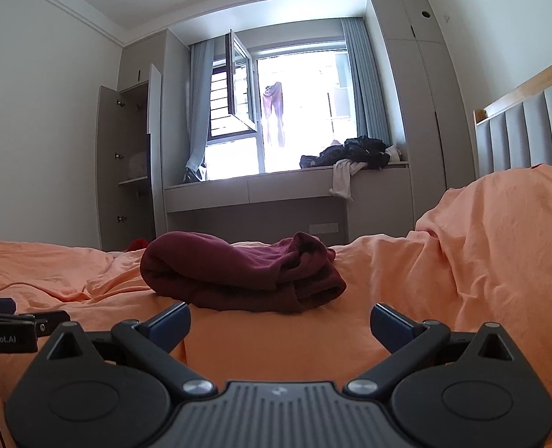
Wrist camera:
Estimate how far the bed @ (285,346) lies from point (329,294) in the physical scene. (Unit: cm) A rough figure will do. -> About 11 centimeters
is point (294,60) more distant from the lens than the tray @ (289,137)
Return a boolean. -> No tray in view
